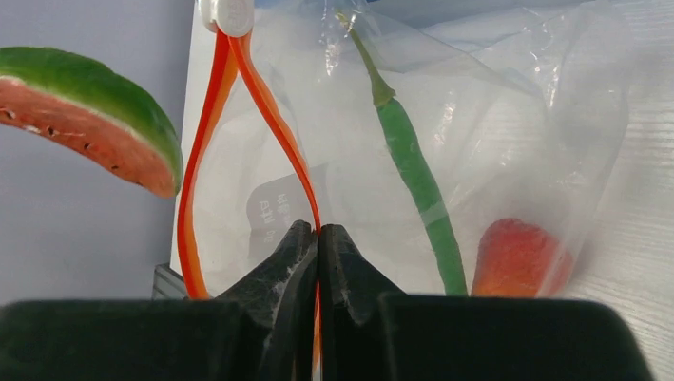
<question>Give me the range from the camera to the spot at x=41, y=231. [millimeters] Leave out the unit.</question>
<answer>616</answer>
<question>is there a green rind here</question>
<answer>yes</answer>
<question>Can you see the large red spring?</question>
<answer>no</answer>
<question>How much is the distance from the spot at x=538, y=185 to the red fruit at x=516, y=257, in millimeters? Leave out the unit.</question>
<answer>60</answer>
